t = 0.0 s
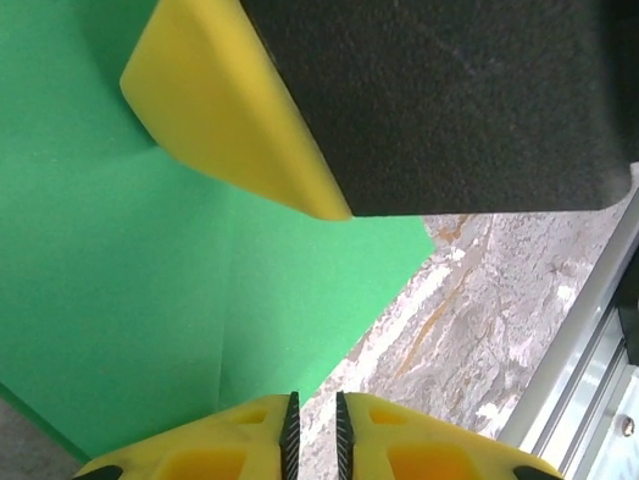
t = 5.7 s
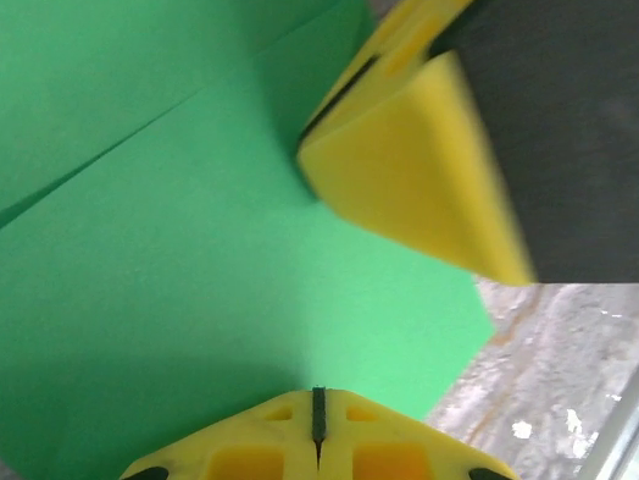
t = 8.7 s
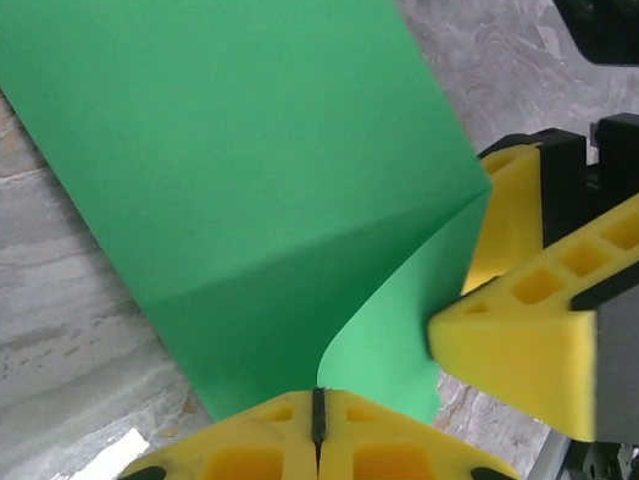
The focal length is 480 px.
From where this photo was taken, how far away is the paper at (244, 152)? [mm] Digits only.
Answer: 111
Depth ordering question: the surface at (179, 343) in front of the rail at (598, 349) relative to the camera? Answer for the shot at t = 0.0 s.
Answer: yep
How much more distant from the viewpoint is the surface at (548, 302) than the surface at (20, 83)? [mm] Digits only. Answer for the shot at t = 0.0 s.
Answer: 119
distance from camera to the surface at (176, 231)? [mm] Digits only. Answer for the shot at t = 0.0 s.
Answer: 88
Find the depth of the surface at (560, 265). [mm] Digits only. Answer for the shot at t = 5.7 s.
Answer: 64
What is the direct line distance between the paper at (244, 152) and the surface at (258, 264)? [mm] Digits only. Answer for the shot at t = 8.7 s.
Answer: 26
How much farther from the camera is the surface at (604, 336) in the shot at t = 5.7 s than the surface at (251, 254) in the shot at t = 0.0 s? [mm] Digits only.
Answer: 79
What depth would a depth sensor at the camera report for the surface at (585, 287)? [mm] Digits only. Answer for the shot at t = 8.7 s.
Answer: 102
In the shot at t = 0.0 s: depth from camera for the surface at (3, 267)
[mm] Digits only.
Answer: 71
